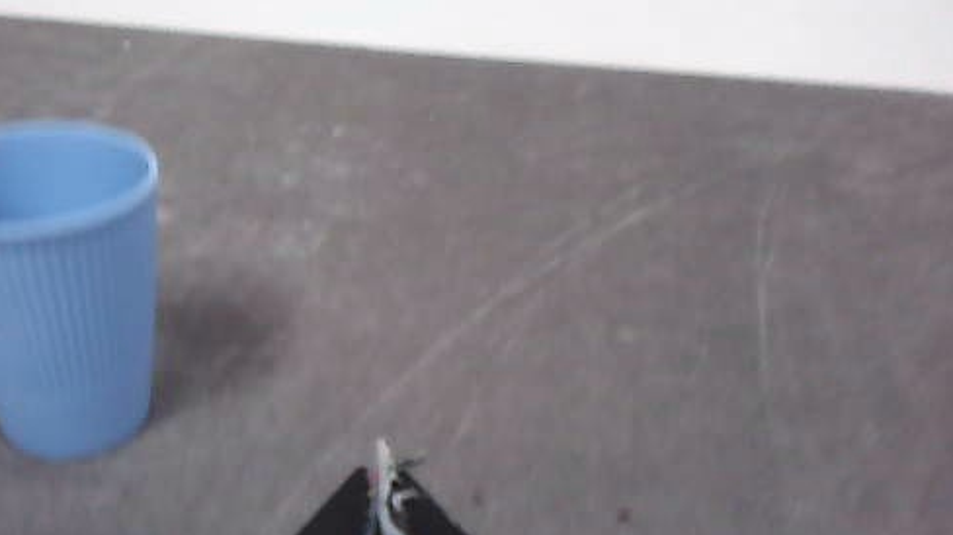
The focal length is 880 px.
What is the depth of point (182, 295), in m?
0.425
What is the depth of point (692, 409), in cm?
36.8
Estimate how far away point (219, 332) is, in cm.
40.0
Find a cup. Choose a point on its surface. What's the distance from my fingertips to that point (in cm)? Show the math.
Where the fingertips would meet: at (381, 490), depth ≈ 13.4 cm
Cup: at (61, 198), depth ≈ 33.1 cm
Forward = object depth - fingertip depth = 33.1 - 13.4 = 19.7 cm
Right of the fingertips ≈ -12.0 cm
Down from the fingertips ≈ -7.2 cm
Distance = √(forward² + right² + down²) = √(19.7² + (-12.0)² + (-7.2)²) = 24.2 cm
